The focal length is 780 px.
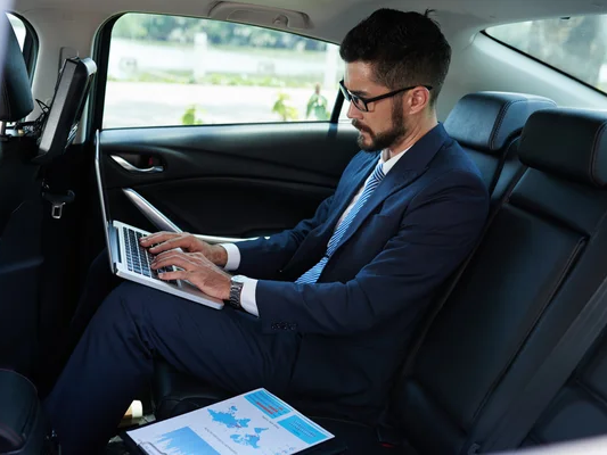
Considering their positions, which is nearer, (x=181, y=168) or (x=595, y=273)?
(x=595, y=273)

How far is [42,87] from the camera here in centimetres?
243

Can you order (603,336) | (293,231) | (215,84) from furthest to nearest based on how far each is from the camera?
(215,84), (293,231), (603,336)

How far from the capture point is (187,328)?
68.1 inches

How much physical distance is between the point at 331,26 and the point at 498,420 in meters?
1.51

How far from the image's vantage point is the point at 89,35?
242cm

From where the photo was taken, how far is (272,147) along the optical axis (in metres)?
2.77

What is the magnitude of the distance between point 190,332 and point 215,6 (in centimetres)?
115

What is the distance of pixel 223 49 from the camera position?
259cm

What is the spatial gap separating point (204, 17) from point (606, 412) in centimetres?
169

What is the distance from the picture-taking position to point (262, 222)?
2.77 metres

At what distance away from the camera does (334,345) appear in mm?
1791

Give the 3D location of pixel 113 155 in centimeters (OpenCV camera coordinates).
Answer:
(-65, -25, 265)

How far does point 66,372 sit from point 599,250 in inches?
43.8

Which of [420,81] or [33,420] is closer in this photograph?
[33,420]

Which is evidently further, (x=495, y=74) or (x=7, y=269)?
(x=495, y=74)

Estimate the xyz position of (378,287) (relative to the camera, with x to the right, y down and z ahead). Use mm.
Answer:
(160, 127, 1672)

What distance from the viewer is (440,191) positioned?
5.63ft

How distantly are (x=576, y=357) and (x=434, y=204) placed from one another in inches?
17.6

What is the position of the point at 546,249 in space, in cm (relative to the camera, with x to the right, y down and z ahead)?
(48, 4, 156)

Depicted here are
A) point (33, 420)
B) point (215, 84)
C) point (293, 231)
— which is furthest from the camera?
point (215, 84)

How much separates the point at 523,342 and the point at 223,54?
1.51 meters

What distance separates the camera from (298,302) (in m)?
1.71
